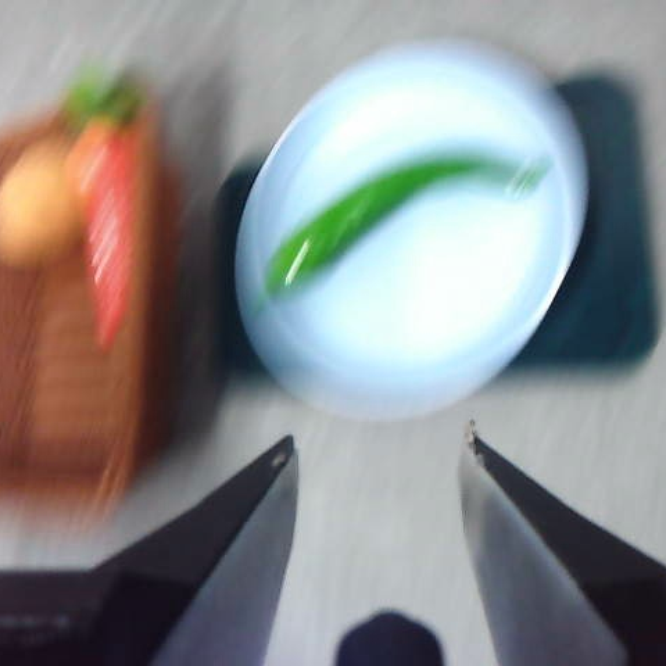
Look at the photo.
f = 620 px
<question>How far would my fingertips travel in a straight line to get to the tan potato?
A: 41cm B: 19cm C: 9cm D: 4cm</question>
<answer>A</answer>
